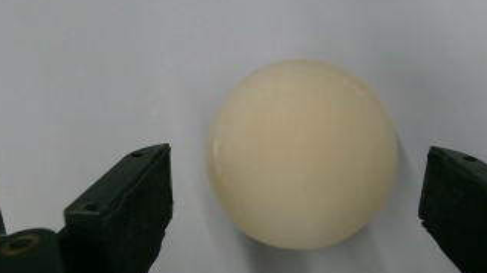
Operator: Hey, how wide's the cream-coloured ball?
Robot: 6.3 cm.
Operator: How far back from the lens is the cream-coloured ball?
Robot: 10.6 cm.
